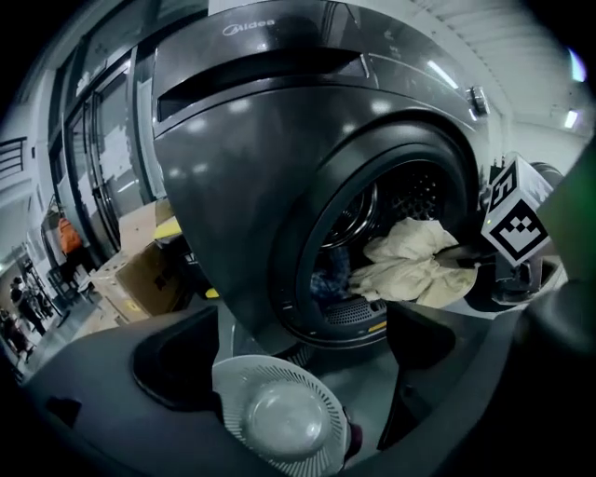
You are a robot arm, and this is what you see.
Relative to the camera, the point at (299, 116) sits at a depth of 9 centimetres.
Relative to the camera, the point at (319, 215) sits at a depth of 14 centimetres.
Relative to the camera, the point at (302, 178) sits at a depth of 12 centimetres.
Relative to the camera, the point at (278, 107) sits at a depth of 9 centimetres.
